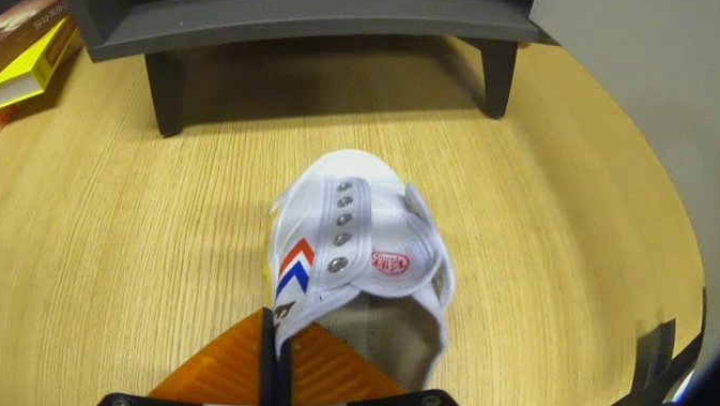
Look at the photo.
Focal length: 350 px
distance to pixel x=90, y=177 minus distance to the grey shoe cabinet seen at x=301, y=13 (inches): 2
Euclidean the grey shoe cabinet seen at x=301, y=13–pixel x=220, y=236 (inches): 8
camera-to-wooden floor seen at x=87, y=232 distance (inches): 9
closer to camera (pixel x=540, y=236 vs pixel x=310, y=3): pixel x=310, y=3
farther from lens, pixel x=220, y=236 or pixel x=320, y=62: pixel x=320, y=62
camera-to-pixel x=97, y=288 distance (inches): 8
pixel x=459, y=339 z-depth (inches): 9
